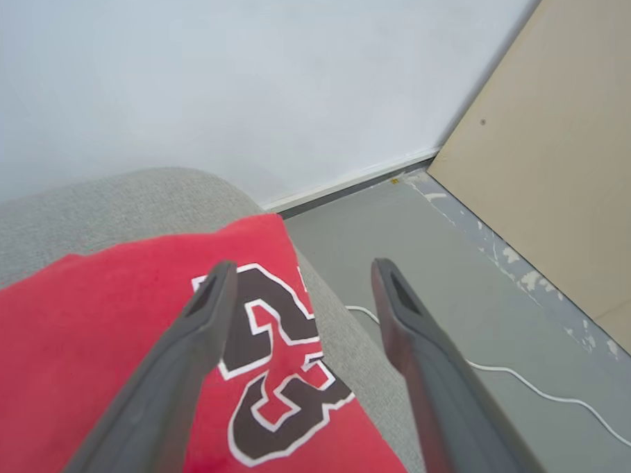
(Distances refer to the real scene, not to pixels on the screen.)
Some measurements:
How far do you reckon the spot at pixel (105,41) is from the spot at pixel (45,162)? 0.147 m
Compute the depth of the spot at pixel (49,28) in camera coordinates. 0.297 m
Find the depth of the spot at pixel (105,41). 0.331 m
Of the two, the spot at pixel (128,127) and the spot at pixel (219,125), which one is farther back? The spot at pixel (219,125)
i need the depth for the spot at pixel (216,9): 0.375 m
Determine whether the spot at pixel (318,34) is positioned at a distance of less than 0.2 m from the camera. No
